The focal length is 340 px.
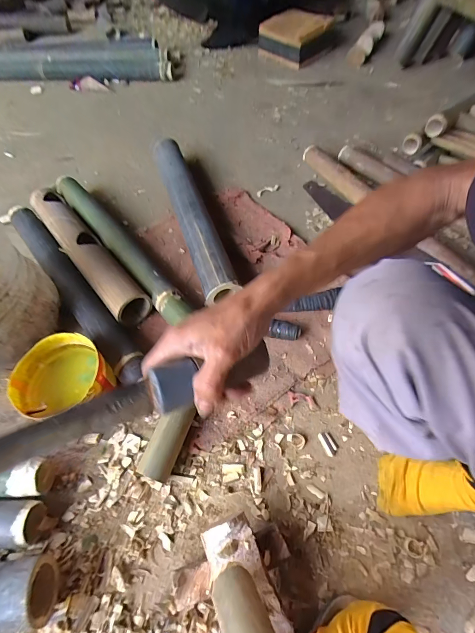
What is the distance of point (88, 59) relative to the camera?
1.456m

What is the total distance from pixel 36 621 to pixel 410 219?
2.043 ft

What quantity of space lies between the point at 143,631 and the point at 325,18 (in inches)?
72.34

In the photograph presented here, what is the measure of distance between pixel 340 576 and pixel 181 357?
435mm

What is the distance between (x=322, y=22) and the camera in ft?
4.392

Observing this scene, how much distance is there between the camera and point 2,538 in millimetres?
484

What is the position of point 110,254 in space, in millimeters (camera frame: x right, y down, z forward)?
(-282, -137, 757)

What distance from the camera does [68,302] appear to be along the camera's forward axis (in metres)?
0.712

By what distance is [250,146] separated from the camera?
3.621ft

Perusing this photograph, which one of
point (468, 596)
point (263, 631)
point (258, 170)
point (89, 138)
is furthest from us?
point (89, 138)

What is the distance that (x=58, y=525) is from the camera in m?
0.532

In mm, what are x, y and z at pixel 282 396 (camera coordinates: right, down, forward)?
(83, 147, 624)

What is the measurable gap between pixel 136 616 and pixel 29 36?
7.434 ft

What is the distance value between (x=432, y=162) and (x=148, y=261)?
755 millimetres

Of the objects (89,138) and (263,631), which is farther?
(89,138)

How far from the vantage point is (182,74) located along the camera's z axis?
1450 millimetres

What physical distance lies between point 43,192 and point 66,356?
0.490 metres

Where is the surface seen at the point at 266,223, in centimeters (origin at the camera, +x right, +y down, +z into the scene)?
(7.2, -23.3, 85.9)

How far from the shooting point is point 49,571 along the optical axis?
0.457 m

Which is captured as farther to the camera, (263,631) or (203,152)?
(203,152)

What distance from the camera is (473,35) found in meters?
1.063

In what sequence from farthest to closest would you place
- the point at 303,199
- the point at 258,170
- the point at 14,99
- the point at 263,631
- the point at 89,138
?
the point at 14,99
the point at 89,138
the point at 258,170
the point at 303,199
the point at 263,631

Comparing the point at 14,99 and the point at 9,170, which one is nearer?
the point at 9,170
